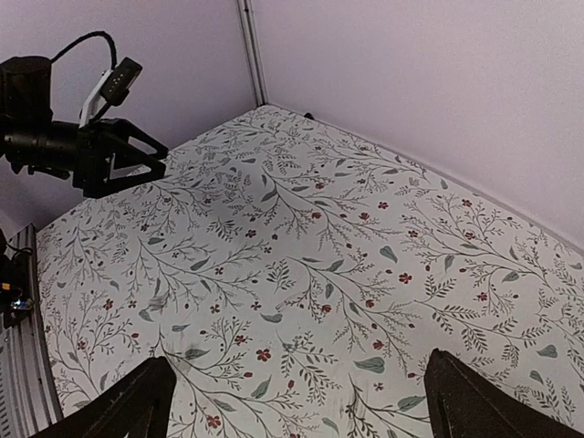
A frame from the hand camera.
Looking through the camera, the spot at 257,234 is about 472 mm away.
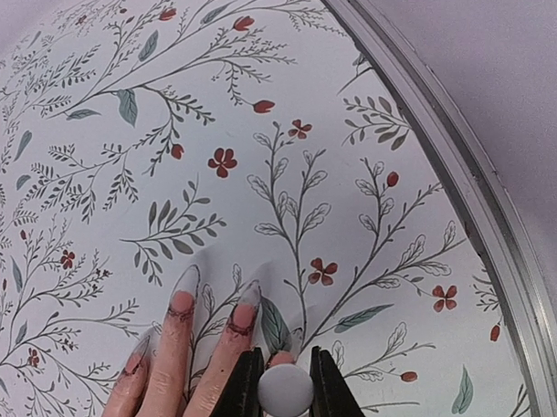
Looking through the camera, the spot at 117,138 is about 188 mm away.
